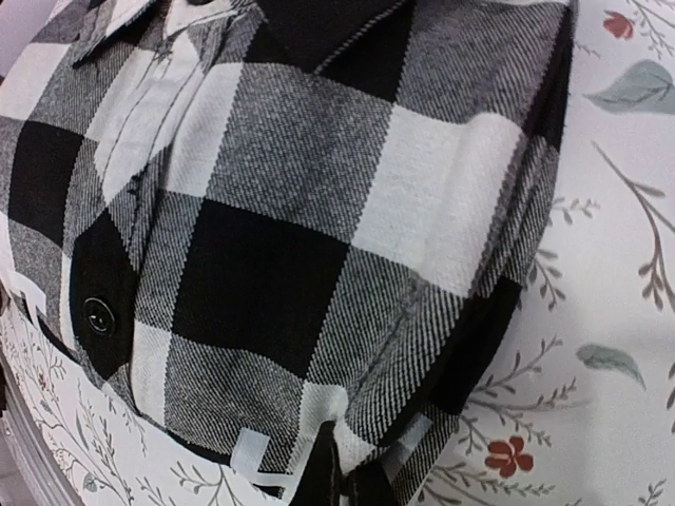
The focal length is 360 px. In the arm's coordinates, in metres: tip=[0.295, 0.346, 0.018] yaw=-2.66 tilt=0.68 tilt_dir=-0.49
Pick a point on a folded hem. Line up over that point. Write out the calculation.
Folded hem: pixel (276, 460)
Spot straight below the gripper: (358, 423)
Gap right in the picture ≈ -0.023 m
Gap up in the picture ≈ -0.013 m
Picture right, in the arm's axes = (cos(yaw), sin(yaw)) = (cos(-2.66), sin(-2.66)) = (-0.886, -0.463)
Picture up, in the arm's axes = (-sin(yaw), cos(yaw)) = (0.463, -0.886)
Move = gap right * picture right + gap up * picture up = -0.023 * (-0.886, -0.463) + (-0.013) * (0.463, -0.886) = (0.014, 0.022) m
New position = tip + move = (0.295, 0.346) + (0.014, 0.022) = (0.309, 0.368) m
Length of the move = sqrt(0.014^2 + 0.022^2) = 0.026 m
Lined up before moving (within 0.02 m)? 0.026 >= 0.02, so no
